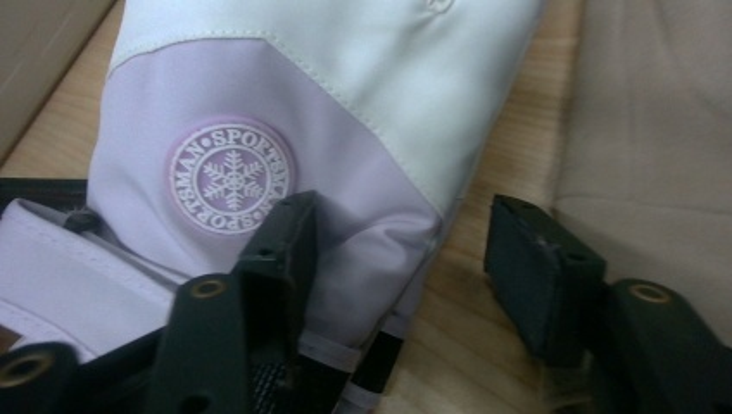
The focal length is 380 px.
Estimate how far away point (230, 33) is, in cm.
8.9
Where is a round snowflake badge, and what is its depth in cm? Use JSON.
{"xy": [230, 163], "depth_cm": 9.5}
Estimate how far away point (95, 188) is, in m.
0.117
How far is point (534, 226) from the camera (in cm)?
7.8
